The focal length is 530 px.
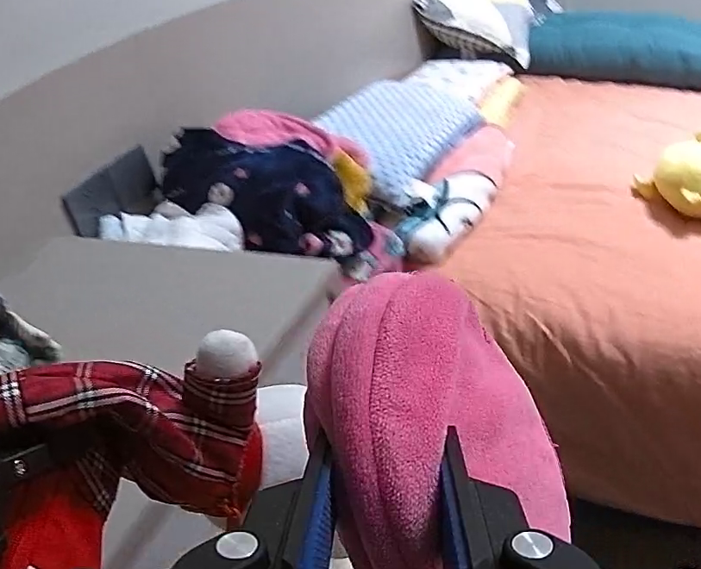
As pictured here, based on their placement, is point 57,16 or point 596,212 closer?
point 57,16

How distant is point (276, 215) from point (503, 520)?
60.7cm

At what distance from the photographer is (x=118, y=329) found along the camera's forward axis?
0.44m

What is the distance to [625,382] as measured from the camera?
68.8 centimetres

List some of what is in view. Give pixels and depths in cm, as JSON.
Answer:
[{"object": "pink plush toy", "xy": [427, 422], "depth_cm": 10.9}]

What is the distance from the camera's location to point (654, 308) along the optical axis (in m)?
0.70

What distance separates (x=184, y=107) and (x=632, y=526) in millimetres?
1153

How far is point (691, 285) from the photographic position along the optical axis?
722 mm

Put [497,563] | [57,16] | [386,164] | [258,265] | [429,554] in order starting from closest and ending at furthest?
1. [497,563]
2. [429,554]
3. [258,265]
4. [57,16]
5. [386,164]

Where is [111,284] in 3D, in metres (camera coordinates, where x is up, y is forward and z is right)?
(0.003, 0.508, -0.247)

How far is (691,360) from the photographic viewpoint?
2.106 ft

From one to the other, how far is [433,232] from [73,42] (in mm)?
651

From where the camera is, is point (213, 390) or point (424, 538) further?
point (213, 390)

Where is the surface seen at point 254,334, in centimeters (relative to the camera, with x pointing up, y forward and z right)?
(-3.7, 38.9, -7.1)

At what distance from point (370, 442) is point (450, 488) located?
0.02m

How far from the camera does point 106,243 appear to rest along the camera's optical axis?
599 mm

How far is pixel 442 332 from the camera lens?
12.3 centimetres

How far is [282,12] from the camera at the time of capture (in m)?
1.06
